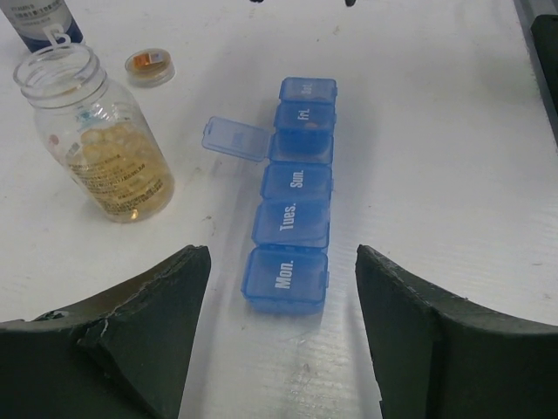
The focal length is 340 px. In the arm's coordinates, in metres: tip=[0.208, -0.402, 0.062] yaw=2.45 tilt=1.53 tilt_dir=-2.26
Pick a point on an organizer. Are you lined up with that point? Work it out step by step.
Organizer: pixel (285, 281)
Where the gripper would land if lowered straight down: (282, 272)
Offset right in the image ~ 0.001 m
Offset up in the image ~ -0.004 m
Image right, in the arm's axes = (cos(yaw), sin(yaw)) = (cos(2.45), sin(2.45)) = (-0.770, 0.638)
Image up, in the arm's axes = (-sin(yaw), cos(yaw)) = (-0.638, -0.770)
Move = offset right * image right + offset up * image up = 0.001 * (-0.770, 0.638) + (-0.004) * (-0.638, -0.770) = (0.002, 0.004) m
Goal = tip + move = (0.208, -0.402) + (0.002, 0.004) = (0.210, -0.398) m
Distance to move = sqrt(0.002**2 + 0.004**2) = 0.004 m
Lined up (within 0.02 m)? 0.004 < 0.02, so yes
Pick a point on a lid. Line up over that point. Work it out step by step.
Lid: pixel (285, 179)
Where the gripper would land if lowered straight down: (282, 272)
Offset right in the image ~ 0.001 m
Offset up in the image ~ 0.060 m
Image right, in the arm's axes = (cos(yaw), sin(yaw)) = (cos(2.45), sin(2.45)) = (-0.770, 0.638)
Image up, in the arm's axes = (-sin(yaw), cos(yaw)) = (-0.638, -0.770)
Move = offset right * image right + offset up * image up = 0.001 * (-0.770, 0.638) + 0.060 * (-0.638, -0.770) = (-0.039, -0.046) m
Goal = tip + move = (0.208, -0.402) + (-0.039, -0.046) = (0.169, -0.448) m
Distance to move = sqrt((-0.039)**2 + (-0.046)**2) = 0.060 m
Lined up before moving (within 0.02 m)? 0.060 >= 0.02, so no
